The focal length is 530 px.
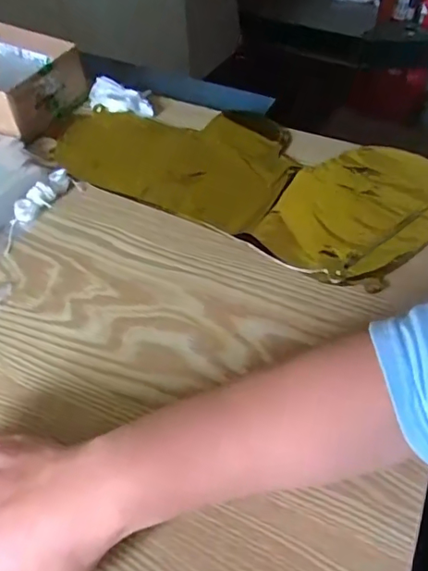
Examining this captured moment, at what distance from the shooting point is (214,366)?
1.398 feet

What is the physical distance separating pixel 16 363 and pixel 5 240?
5.51 inches

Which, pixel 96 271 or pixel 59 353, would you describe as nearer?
pixel 59 353

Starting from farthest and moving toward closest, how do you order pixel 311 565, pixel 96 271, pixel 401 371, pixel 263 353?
1. pixel 96 271
2. pixel 263 353
3. pixel 311 565
4. pixel 401 371

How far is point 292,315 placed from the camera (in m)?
0.453

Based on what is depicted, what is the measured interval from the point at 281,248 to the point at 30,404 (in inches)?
9.78

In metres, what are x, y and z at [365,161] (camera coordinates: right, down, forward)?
(0.169, -0.138, 0.573)

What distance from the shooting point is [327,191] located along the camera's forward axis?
546 mm

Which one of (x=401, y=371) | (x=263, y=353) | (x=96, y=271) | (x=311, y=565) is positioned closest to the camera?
(x=401, y=371)

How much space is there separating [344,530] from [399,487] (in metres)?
0.048

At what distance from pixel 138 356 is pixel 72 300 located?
85mm

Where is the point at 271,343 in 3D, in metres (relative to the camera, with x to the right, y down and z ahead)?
(0.047, 0.047, 0.436)

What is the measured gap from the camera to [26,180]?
0.552 m

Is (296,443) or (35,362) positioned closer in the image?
(296,443)

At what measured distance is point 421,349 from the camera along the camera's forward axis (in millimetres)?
302

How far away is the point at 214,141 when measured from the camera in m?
0.612

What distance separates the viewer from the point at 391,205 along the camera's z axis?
533 mm

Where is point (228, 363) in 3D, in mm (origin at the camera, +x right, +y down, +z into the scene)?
(12, 61, 428)

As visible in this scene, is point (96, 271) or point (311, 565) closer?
point (311, 565)

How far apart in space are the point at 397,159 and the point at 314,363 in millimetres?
354

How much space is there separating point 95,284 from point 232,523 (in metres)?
0.233

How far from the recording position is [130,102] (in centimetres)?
64.3

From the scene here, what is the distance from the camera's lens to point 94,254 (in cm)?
50.8
